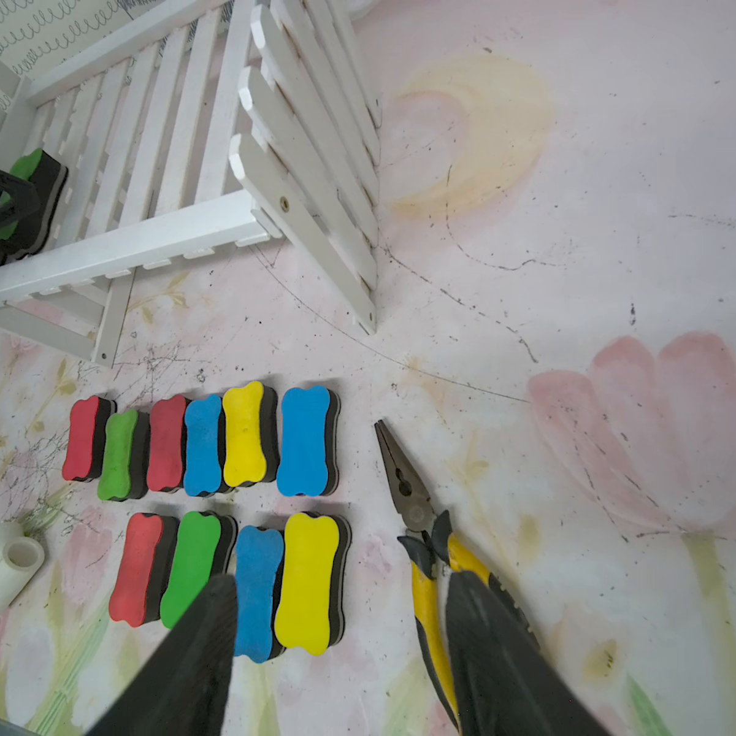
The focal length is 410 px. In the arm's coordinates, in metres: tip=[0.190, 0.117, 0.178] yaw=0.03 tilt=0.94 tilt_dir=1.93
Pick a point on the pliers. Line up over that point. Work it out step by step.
Pliers: at (430, 540)
Where the gripper would land: (456, 568)
Error right in the picture ≈ -0.012 m
Error up in the picture ≈ 0.013 m
Picture right, in the arm's axes = (cos(yaw), sin(yaw)) = (cos(0.03), sin(0.03)) = (1.000, 0.030)
Picture up, in the arm's axes = (-sin(yaw), cos(yaw)) = (-0.030, 1.000)
Move = error right × picture right + error up × picture up = -0.012 × (1.000, 0.030) + 0.013 × (-0.030, 1.000) = (-0.012, 0.013) m
New position = tip + move = (0.190, 0.117) + (-0.012, 0.013) = (0.178, 0.130) m
Length of the move = √((-0.012)² + 0.013²) = 0.018 m
Lined up before the move (within 0.02 m)? 0.018 < 0.02, so yes
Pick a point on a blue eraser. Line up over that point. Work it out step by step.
Blue eraser: at (259, 543)
Where the gripper would land: (456, 568)
Error right in the picture ≈ -0.125 m
Error up in the picture ≈ 0.012 m
Picture right, in the arm's axes = (cos(yaw), sin(yaw)) = (cos(0.03), sin(0.03)) = (1.000, 0.030)
Picture up, in the arm's axes = (-sin(yaw), cos(yaw)) = (-0.030, 1.000)
Move = error right × picture right + error up × picture up = -0.125 × (1.000, 0.030) + 0.012 × (-0.030, 1.000) = (-0.125, 0.008) m
New position = tip + move = (0.190, 0.117) + (-0.125, 0.008) = (0.065, 0.125) m
Length of the move = √((-0.125)² + 0.008²) = 0.125 m
Lined up before the move (within 0.02 m)? 0.125 ≥ 0.02, so no
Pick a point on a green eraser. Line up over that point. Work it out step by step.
Green eraser: at (128, 427)
Where the gripper would land: (456, 568)
Error right in the picture ≈ -0.266 m
Error up in the picture ≈ 0.098 m
Picture right, in the arm's axes = (cos(yaw), sin(yaw)) = (cos(0.03), sin(0.03)) = (1.000, 0.030)
Picture up, in the arm's axes = (-sin(yaw), cos(yaw)) = (-0.030, 1.000)
Move = error right × picture right + error up × picture up = -0.266 × (1.000, 0.030) + 0.098 × (-0.030, 1.000) = (-0.269, 0.090) m
New position = tip + move = (0.190, 0.117) + (-0.269, 0.090) = (-0.079, 0.207) m
Length of the move = √((-0.269)² + 0.090²) = 0.284 m
Lined up before the move (within 0.02 m)? 0.284 ≥ 0.02, so no
